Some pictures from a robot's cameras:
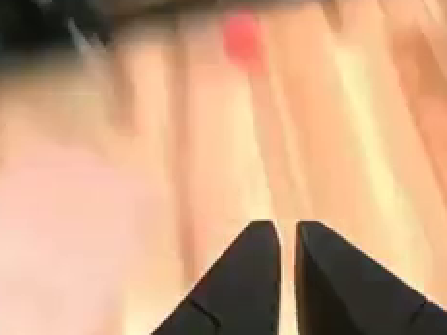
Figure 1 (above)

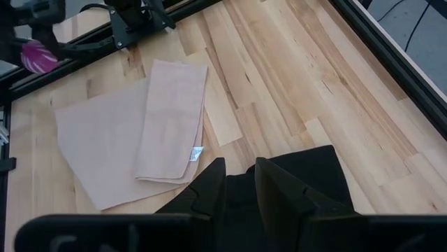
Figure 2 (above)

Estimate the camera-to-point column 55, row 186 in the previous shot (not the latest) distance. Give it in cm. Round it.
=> 46 cm or so.
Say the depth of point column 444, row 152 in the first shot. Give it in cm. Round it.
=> About 43 cm from the camera.
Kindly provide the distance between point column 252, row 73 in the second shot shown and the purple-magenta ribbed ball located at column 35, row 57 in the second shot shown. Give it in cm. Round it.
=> The distance is about 36 cm.
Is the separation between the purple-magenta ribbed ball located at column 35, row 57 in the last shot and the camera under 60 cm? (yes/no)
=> Yes
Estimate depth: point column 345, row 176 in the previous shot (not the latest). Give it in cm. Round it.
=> 44 cm, roughly.
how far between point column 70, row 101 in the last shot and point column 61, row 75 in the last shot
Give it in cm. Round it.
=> Straight line: 8 cm.
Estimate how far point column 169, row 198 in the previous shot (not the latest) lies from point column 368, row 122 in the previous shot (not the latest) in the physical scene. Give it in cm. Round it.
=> Around 15 cm.
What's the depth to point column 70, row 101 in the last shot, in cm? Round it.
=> 48 cm.
